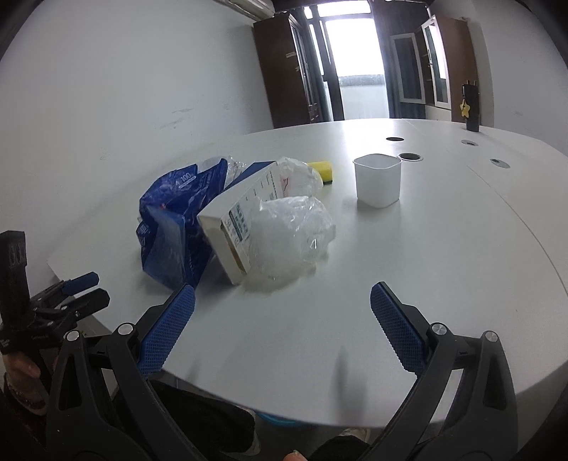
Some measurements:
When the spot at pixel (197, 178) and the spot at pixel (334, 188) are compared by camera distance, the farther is the spot at pixel (334, 188).
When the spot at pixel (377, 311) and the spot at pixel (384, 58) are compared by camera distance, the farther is the spot at pixel (384, 58).
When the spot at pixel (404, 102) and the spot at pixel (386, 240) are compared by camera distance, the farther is the spot at pixel (404, 102).
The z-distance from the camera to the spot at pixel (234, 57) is 154.3 centimetres.
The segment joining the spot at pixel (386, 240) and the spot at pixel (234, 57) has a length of 212.5 centimetres.
